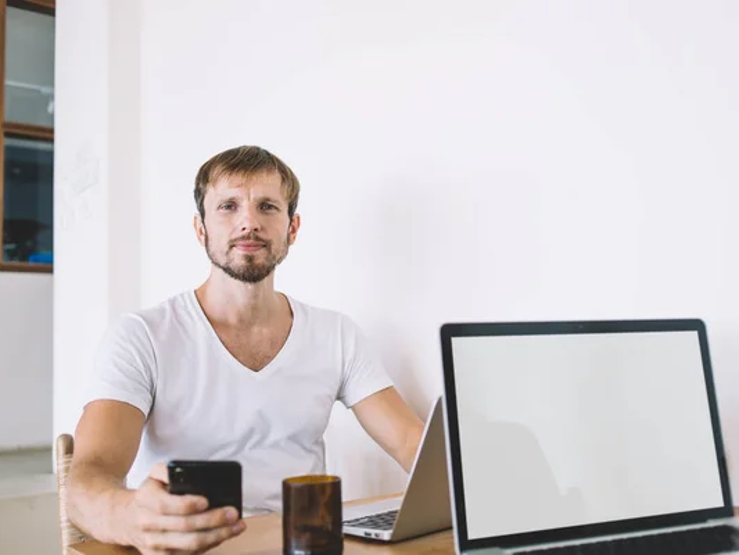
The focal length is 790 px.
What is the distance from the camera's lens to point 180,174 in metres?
2.50

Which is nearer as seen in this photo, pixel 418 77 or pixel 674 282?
pixel 674 282

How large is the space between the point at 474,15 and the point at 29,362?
2727 millimetres

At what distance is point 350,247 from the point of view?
6.14 feet

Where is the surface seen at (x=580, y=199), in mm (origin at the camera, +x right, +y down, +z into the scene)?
(367, -136, 1364)

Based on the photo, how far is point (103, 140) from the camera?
2741 mm

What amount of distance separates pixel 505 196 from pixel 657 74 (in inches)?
13.8

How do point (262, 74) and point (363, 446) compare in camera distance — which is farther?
point (262, 74)

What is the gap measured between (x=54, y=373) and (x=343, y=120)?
1854mm

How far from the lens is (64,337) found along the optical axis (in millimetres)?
3033

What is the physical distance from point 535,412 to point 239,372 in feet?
2.24

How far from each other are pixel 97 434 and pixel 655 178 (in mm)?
983

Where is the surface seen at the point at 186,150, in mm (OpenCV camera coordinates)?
(-575, -398, 2477)

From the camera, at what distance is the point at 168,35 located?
104 inches

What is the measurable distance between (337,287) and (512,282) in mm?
562

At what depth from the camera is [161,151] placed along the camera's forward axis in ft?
8.65

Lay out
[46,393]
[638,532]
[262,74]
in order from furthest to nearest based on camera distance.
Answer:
[46,393], [262,74], [638,532]

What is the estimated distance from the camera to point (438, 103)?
5.33 ft

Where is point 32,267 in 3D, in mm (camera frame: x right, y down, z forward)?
(-1496, -46, 3512)

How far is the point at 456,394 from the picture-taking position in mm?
916

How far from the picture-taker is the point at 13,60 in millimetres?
3617

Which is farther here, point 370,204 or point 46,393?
point 46,393

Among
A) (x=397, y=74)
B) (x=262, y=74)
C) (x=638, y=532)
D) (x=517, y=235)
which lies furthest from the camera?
(x=262, y=74)
